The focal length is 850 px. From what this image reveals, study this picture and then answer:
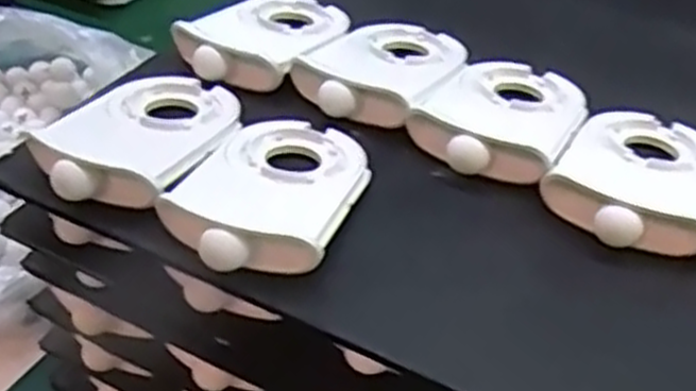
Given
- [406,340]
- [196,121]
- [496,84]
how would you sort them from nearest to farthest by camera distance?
[406,340]
[196,121]
[496,84]

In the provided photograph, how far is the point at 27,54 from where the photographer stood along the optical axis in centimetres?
55.6

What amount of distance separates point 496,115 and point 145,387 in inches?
7.80

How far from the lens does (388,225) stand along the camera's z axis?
30.3 cm

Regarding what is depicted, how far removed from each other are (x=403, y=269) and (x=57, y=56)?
36.1cm

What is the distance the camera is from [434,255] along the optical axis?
0.296m

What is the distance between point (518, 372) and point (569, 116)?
0.433 feet

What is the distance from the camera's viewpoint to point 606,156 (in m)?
0.328

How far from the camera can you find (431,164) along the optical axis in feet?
1.102

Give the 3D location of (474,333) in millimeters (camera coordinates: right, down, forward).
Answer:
(40, 44, 273)

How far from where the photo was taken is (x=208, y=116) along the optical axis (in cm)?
34.2

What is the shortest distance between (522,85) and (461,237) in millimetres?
100

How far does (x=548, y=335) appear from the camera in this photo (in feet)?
0.899

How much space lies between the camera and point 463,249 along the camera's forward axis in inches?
11.81

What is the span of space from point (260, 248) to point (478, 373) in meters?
0.079

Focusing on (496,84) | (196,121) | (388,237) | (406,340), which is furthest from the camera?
(496,84)

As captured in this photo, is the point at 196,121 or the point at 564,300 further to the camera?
the point at 196,121

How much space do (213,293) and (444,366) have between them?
0.279 ft

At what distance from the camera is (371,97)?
346 millimetres

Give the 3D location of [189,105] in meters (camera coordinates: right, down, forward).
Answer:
(-0.065, -0.037, 0.349)

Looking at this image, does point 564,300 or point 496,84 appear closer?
point 564,300

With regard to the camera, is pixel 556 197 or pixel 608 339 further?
pixel 556 197

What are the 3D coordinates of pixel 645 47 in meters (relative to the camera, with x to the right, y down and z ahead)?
(0.151, -0.075, 0.437)
